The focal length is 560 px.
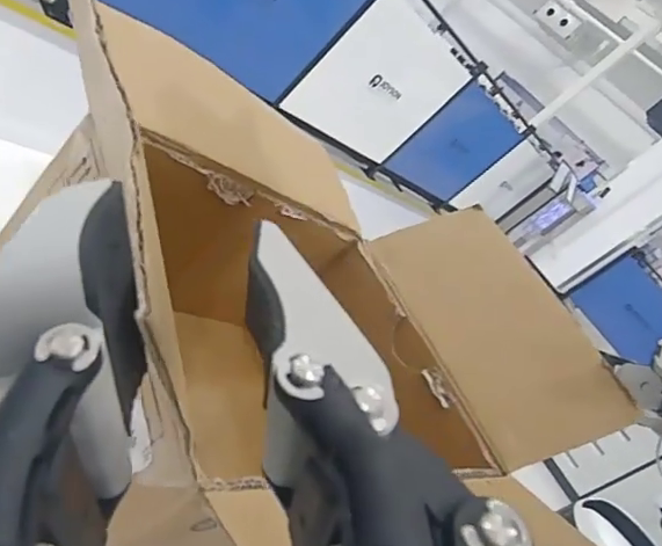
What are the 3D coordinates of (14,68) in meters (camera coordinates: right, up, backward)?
(-1.065, 0.704, -1.672)

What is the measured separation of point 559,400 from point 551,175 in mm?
6271

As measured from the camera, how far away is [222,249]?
0.484 metres

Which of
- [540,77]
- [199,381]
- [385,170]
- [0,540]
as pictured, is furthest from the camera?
[540,77]

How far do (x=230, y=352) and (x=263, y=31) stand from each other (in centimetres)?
283.2

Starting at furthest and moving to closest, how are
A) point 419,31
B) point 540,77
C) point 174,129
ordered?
1. point 540,77
2. point 419,31
3. point 174,129

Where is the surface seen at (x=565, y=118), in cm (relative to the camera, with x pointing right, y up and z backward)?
(284.3, 191.9, -752.5)

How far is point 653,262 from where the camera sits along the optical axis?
7.634 meters

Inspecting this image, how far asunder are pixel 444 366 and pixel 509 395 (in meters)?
0.051

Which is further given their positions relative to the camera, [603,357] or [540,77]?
[540,77]

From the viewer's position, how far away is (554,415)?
474mm

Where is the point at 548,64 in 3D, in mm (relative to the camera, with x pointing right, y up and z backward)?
(2586, 2522, -7232)

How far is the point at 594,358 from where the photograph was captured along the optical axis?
0.510 metres

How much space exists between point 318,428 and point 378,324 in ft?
1.393

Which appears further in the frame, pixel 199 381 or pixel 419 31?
pixel 419 31

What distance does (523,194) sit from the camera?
641.8 cm

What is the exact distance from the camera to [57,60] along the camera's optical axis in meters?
1.937

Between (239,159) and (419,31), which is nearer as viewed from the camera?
(239,159)

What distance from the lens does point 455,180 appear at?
5.467 metres

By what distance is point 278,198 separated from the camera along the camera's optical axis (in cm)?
46.6

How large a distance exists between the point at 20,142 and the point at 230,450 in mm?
1393

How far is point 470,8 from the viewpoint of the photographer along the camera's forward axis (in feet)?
23.499

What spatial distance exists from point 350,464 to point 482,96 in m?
4.804
